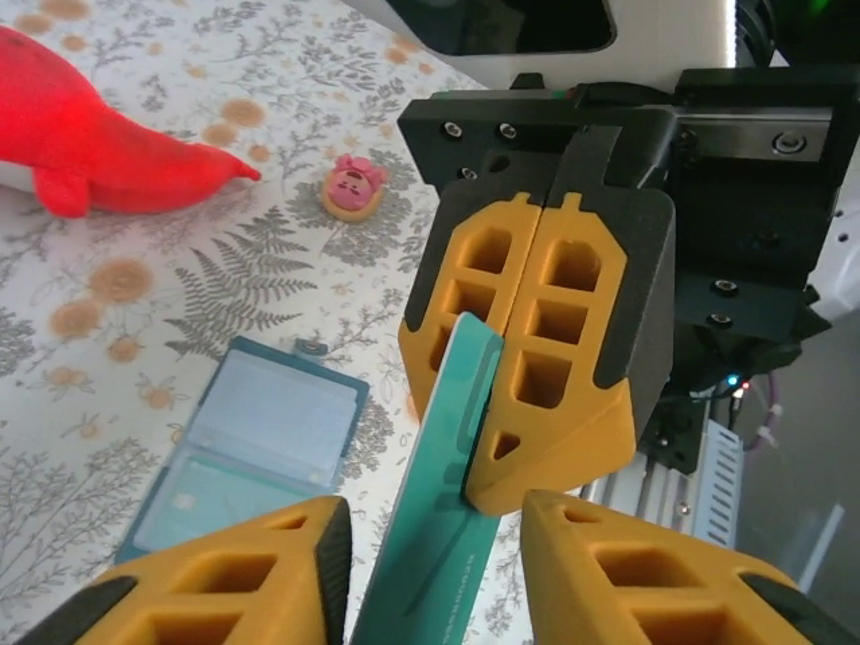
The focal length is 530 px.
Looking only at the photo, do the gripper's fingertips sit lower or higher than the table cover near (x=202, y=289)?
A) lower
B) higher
A
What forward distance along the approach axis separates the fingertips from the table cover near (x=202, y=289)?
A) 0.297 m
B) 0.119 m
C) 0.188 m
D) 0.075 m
A
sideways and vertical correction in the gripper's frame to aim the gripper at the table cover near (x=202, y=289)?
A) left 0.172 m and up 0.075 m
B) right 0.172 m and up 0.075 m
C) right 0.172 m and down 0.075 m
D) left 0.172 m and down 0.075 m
D
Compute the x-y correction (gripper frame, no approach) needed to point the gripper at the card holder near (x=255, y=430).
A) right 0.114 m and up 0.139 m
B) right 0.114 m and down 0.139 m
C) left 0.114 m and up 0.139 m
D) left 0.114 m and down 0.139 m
D
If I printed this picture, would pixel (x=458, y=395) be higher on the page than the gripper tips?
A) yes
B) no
A
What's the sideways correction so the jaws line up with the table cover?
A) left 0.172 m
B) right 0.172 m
A
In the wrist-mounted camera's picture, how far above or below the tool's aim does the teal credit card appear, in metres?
up 0.006 m
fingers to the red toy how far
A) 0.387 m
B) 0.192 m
A
